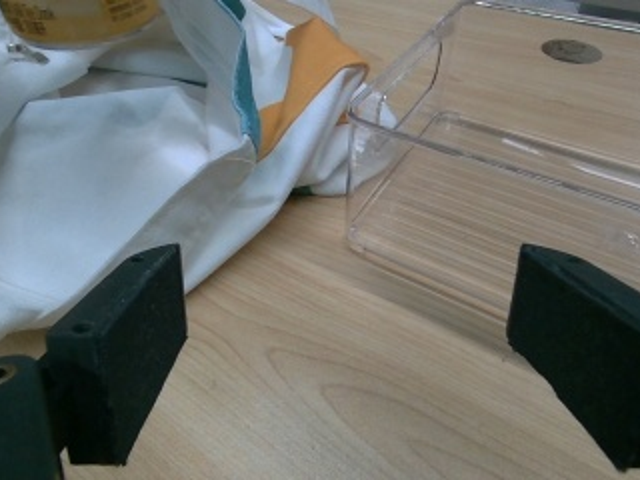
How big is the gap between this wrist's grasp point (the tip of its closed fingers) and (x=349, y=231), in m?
0.116

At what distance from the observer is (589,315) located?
77mm

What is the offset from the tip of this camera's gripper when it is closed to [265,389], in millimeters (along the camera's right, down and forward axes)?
(-29, 55, 65)

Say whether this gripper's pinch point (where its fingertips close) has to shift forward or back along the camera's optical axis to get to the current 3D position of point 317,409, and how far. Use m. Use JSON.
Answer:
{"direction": "forward", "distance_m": 0.059}

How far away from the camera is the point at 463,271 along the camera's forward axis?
21.8cm

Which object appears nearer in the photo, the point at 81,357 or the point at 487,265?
the point at 81,357

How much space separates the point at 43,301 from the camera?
20.4 centimetres

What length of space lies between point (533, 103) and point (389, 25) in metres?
0.177

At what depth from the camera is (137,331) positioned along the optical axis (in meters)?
0.074

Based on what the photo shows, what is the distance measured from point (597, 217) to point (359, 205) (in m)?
0.104

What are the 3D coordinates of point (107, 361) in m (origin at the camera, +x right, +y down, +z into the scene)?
(-0.032, 0.018, 0.063)

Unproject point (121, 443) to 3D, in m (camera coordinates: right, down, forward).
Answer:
(-0.031, 0.032, 0.067)

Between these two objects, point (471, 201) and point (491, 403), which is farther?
point (471, 201)

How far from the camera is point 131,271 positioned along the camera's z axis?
8.2cm

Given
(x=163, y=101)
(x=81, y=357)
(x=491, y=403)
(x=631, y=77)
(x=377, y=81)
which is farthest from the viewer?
(x=631, y=77)

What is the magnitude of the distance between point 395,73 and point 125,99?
0.153m

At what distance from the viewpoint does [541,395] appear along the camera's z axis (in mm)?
176

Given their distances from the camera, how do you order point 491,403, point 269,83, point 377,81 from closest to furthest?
point 491,403 < point 377,81 < point 269,83

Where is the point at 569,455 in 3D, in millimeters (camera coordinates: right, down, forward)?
(91, 79, 160)

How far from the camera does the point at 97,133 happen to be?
24.2 centimetres

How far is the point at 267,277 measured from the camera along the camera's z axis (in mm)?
218

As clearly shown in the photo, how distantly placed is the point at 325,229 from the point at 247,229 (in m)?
0.047

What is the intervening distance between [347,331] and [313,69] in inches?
5.84

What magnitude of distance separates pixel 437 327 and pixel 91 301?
0.158m

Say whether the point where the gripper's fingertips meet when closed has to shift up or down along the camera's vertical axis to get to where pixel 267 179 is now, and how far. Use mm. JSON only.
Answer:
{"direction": "up", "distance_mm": 37}

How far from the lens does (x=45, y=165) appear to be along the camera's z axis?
0.247m

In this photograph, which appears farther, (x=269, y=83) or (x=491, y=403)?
(x=269, y=83)
